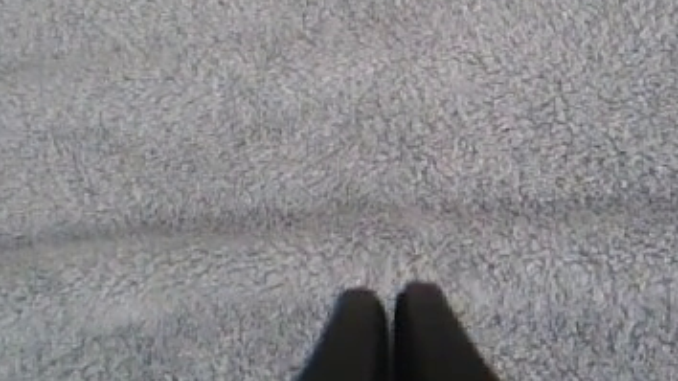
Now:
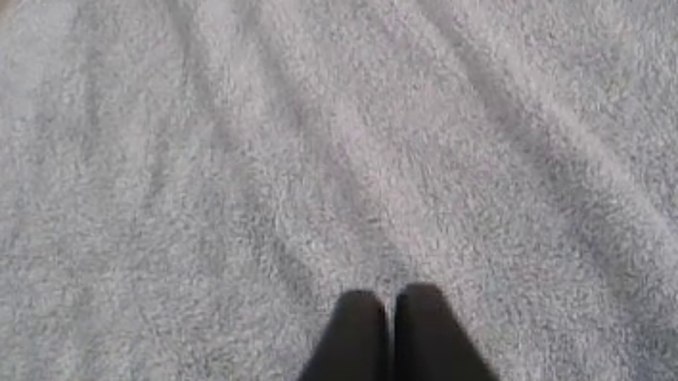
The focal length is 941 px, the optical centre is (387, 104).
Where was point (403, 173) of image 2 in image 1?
[53, 171]
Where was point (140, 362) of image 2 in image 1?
out of view
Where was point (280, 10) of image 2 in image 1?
out of view
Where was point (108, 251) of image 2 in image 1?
out of view
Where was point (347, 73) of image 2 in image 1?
out of view
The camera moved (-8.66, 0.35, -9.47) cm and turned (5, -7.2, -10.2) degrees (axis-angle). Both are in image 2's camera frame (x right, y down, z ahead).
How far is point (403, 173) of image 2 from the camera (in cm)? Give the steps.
Same point in image 1: (53, 171)
Lens distortion: small
With the camera's turn undone = (53, 171) rotated by (-5, 7.2, 10.2) degrees = (165, 202)
Disparity in x = 165 - 403 = -238 px
Pixels from centre = 165 - 387 = -222 px
Depth = (focal length · move right - pixels from centre · move ahead) / disparity = (941 · (-8.66) - (-222) · (-9.47)) / (-238) = (-8149.06 - 2102.34) / (-238) = -10251.4 / (-238) = 43.1 cm
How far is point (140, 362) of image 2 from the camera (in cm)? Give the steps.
Same point in image 1: out of view, so can't triangulate
Estimated depth ≈ 42.6 cm
